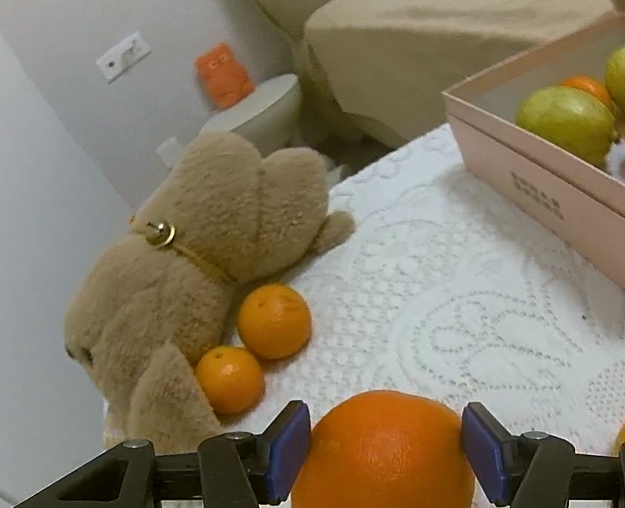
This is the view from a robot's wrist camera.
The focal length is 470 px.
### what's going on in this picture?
A gripper has an orange between its jaws at a table with a white patterned cloth, where a tan stuffed animal, two more oranges and a pink box of fruit also sit.

### I want to know how far the large orange near (x=385, y=463) is from the camera. Give it in meters.
0.117 meters

### What's the straight distance from the spot at pixel (x=258, y=332) over to the spot at pixel (x=23, y=172)? Give it in meters.
0.963 meters

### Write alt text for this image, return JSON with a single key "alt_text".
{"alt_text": "Gripper holding an orange over a white lace tablecloth, with a tan plush toy, more oranges and a pink box of fruit nearby"}

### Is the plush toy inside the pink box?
No, it's outside the box.

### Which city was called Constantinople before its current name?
Istanbul

### So how far is the large orange near (x=385, y=463) from the spot at pixel (x=88, y=9)? Give it in meters.
1.587 meters

